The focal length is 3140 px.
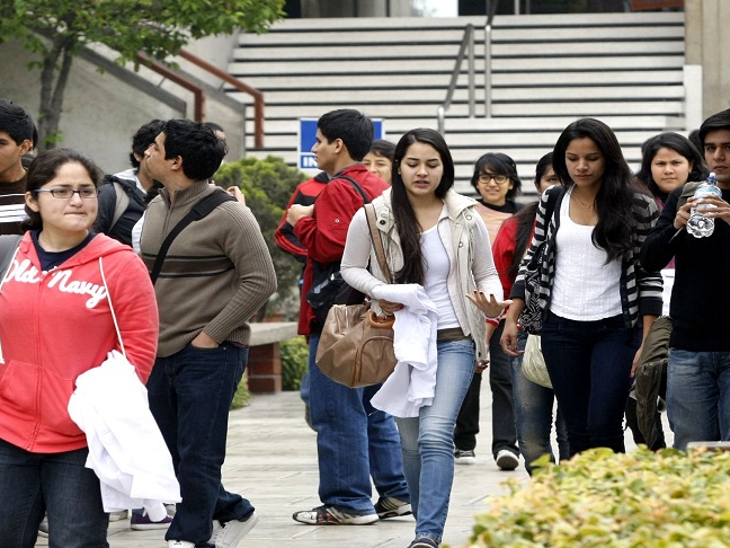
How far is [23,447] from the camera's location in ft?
33.5

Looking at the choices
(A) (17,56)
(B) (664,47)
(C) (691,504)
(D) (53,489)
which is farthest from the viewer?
(B) (664,47)

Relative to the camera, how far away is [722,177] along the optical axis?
1230 cm

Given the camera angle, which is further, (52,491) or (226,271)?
(226,271)

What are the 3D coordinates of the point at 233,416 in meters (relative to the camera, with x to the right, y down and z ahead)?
(-1.09, 1.19, 26.23)

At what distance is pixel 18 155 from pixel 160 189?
1314mm

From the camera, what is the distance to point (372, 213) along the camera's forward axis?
13703mm

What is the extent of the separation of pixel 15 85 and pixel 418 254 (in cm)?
2747

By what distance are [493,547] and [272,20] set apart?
1136 inches

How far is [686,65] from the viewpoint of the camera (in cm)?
4694

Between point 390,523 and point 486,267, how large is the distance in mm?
2484

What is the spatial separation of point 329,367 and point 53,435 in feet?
12.1

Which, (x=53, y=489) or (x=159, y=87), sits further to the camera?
(x=159, y=87)

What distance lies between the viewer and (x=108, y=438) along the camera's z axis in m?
10.1

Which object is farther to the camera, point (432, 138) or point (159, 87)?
point (159, 87)

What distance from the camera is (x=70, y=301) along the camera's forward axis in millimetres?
10373

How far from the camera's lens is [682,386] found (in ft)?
41.1

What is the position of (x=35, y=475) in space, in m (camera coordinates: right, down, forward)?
(-1.08, 0.66, 10.34)

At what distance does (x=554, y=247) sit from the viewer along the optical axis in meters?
13.5

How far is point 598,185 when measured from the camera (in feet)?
44.3

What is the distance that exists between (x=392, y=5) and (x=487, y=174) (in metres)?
34.4

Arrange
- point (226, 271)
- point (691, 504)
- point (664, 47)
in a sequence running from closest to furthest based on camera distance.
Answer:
1. point (691, 504)
2. point (226, 271)
3. point (664, 47)

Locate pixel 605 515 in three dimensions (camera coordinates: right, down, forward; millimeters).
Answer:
(522, 525, 6821)
